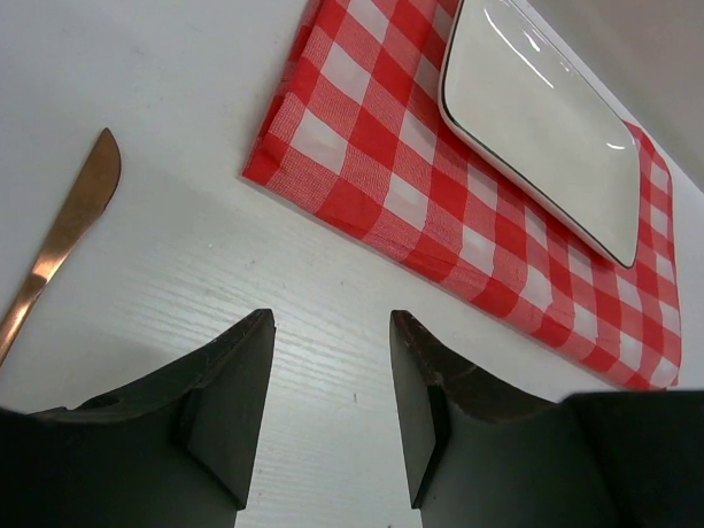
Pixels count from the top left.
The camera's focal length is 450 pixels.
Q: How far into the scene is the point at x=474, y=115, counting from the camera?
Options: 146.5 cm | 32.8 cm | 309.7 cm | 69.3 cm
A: 32.8 cm
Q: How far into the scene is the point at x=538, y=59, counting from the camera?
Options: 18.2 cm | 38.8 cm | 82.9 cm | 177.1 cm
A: 38.8 cm
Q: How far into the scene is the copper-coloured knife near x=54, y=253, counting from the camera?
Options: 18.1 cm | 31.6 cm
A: 18.1 cm
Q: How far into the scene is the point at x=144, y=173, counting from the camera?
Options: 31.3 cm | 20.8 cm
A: 20.8 cm
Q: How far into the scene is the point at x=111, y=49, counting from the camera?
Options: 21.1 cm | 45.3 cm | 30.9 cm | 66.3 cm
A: 21.1 cm
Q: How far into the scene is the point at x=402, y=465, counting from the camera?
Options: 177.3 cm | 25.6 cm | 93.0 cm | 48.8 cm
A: 25.6 cm
